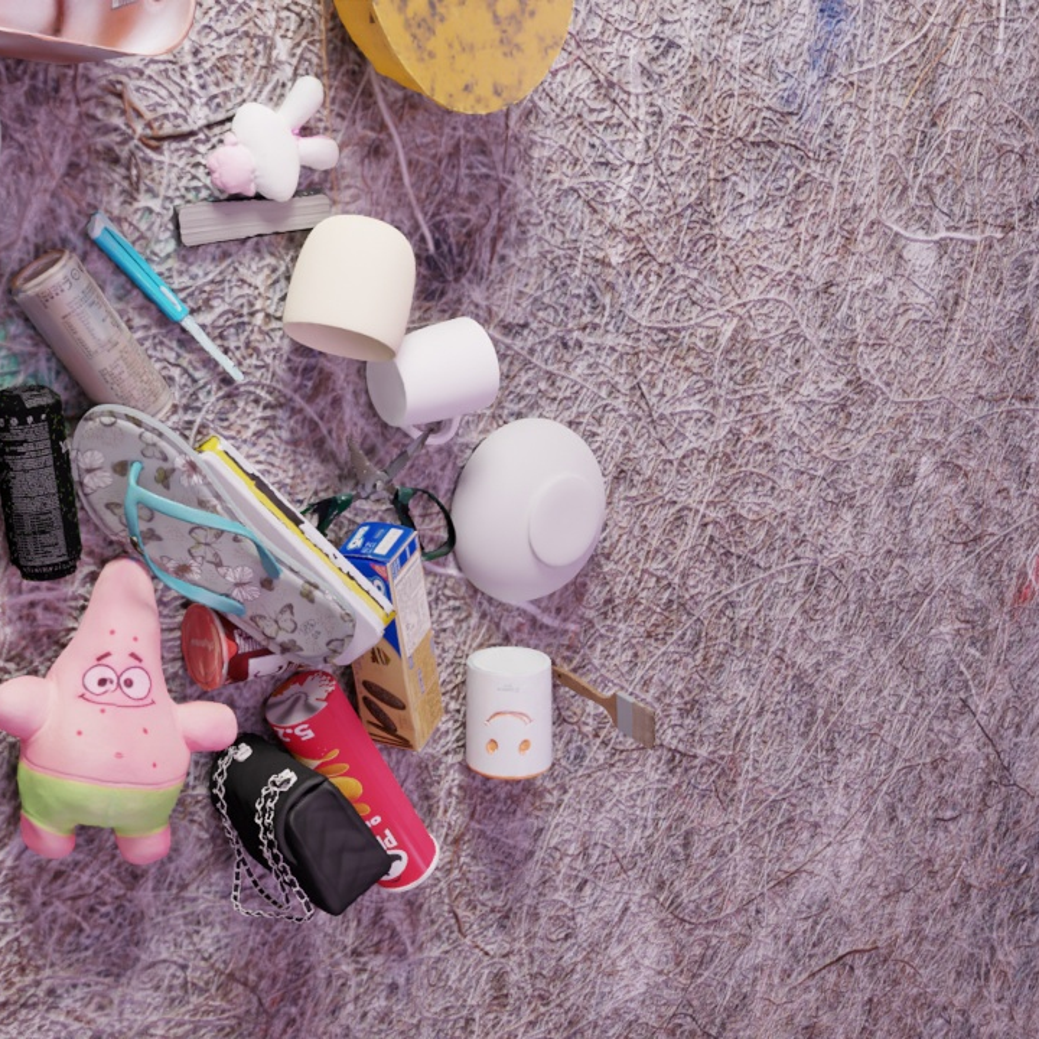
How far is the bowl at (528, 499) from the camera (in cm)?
124.2
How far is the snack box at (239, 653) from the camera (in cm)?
108.7
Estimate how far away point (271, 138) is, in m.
0.999
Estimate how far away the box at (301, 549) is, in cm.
104.1
